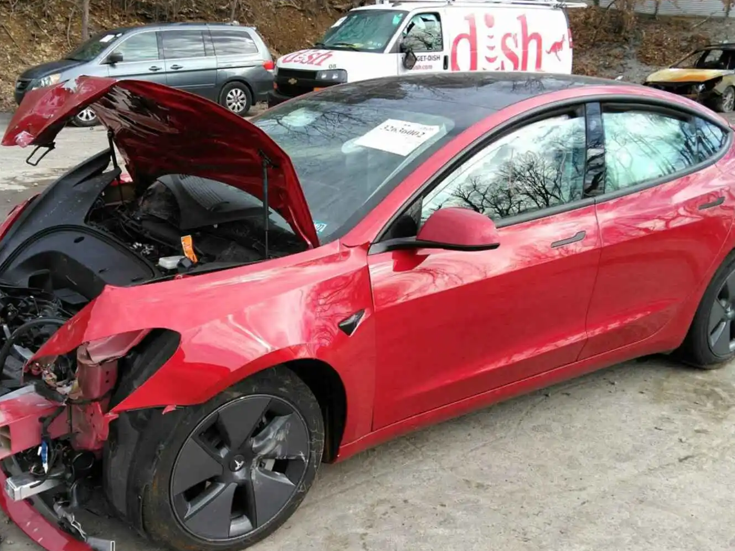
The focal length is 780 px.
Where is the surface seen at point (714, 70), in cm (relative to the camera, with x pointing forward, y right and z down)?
(1838, 775, -457)

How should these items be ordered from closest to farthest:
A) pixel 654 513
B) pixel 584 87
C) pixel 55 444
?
pixel 55 444 → pixel 654 513 → pixel 584 87

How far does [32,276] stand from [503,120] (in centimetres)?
219

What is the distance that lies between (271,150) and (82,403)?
3.46 ft

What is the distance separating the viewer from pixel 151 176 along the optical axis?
3.66m

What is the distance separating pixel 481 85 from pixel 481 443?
1.70m

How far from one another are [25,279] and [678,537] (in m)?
2.97

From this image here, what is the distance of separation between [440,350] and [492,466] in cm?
70

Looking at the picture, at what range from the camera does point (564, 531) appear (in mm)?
3088

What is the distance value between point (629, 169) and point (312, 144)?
1533 millimetres

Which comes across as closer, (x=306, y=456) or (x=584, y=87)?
(x=306, y=456)

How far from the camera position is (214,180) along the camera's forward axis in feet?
10.7

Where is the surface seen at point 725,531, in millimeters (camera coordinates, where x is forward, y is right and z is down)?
(3146, 1418, 1022)

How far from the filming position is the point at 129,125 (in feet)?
10.7

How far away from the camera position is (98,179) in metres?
3.93

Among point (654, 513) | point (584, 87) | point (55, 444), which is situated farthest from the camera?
point (584, 87)

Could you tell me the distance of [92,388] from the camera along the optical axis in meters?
2.37

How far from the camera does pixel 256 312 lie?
2609 mm

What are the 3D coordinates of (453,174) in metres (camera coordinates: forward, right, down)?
(3.21, 0.35, -0.41)

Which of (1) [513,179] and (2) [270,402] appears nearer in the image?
(2) [270,402]

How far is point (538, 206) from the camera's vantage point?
349cm

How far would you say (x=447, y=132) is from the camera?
10.8 ft
